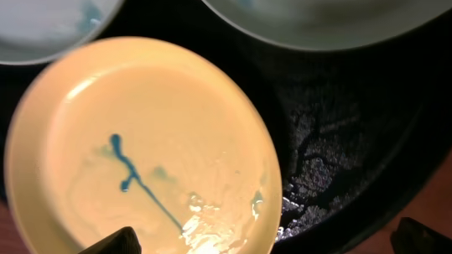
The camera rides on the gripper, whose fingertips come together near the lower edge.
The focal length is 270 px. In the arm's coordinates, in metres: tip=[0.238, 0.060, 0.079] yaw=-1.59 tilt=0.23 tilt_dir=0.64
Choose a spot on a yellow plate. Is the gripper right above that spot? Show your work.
Yellow plate: pixel (141, 153)
Spot straight below the gripper: (276, 176)
Offset right in the picture ~ -0.092 m
Offset up in the picture ~ 0.007 m
Picture right, in the arm's axes = (cos(yaw), sin(yaw)) = (cos(-1.59), sin(-1.59)) = (-0.019, -1.000)
Picture up, in the arm's axes = (-sin(yaw), cos(yaw)) = (1.000, -0.019)
Move = offset right * picture right + offset up * picture up = -0.092 * (-0.019, -1.000) + 0.007 * (1.000, -0.019) = (0.009, 0.092) m
Target = tip + move = (0.238, 0.060) + (0.009, 0.092) = (0.247, 0.152) m
Length of the move = sqrt(0.009**2 + 0.092**2) = 0.092 m
Lined up (within 0.02 m)? 0.092 >= 0.02, so no
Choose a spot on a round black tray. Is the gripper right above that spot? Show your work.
Round black tray: pixel (365, 109)
Spot straight below the gripper: (276, 176)
Offset right in the picture ~ 0.051 m
Offset up in the picture ~ 0.039 m
Picture right, in the arm's axes = (cos(yaw), sin(yaw)) = (cos(-1.59), sin(-1.59)) = (-0.019, -1.000)
Picture up, in the arm's axes = (-sin(yaw), cos(yaw)) = (1.000, -0.019)
Move = offset right * picture right + offset up * picture up = 0.051 * (-0.019, -1.000) + 0.039 * (1.000, -0.019) = (0.038, -0.052) m
Target = tip + move = (0.238, 0.060) + (0.038, -0.052) = (0.276, 0.008) m
Length of the move = sqrt(0.038**2 + (-0.052)**2) = 0.064 m
Lined up (within 0.02 m)? 0.064 >= 0.02, so no
